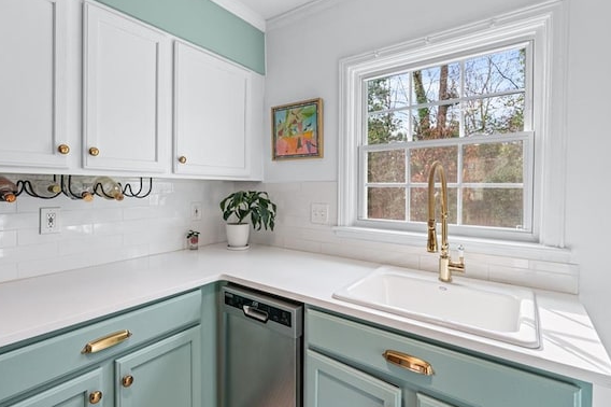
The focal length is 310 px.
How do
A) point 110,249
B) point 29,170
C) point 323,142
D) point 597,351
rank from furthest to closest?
point 323,142, point 110,249, point 29,170, point 597,351

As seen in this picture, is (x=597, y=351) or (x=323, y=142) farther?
(x=323, y=142)

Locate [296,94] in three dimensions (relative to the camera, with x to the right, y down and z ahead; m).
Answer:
(-0.06, -0.71, 2.01)

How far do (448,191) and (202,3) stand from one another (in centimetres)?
169

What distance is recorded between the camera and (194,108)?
168 centimetres

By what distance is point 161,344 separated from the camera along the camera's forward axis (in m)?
1.25

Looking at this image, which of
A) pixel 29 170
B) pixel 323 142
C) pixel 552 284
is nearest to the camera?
pixel 29 170

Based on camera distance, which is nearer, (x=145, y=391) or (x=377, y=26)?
(x=145, y=391)

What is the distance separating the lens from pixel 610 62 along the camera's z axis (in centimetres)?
118

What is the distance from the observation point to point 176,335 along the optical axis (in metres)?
1.30

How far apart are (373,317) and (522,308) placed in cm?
53

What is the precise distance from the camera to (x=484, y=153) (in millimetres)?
1501

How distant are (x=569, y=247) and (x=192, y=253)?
1.85 meters

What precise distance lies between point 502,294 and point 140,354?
142cm

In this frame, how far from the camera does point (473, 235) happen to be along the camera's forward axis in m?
1.51

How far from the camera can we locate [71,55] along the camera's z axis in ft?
3.91

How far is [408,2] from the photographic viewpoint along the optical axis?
1.60m

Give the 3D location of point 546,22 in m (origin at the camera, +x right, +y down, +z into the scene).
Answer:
(0.99, -0.75, 1.30)

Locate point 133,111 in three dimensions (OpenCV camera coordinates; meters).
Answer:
(-0.80, -0.43, 1.41)

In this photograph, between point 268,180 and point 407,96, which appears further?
point 268,180

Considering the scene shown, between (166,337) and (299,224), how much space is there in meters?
1.02

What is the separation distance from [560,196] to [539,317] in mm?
526

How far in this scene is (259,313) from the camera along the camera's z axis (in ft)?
4.40
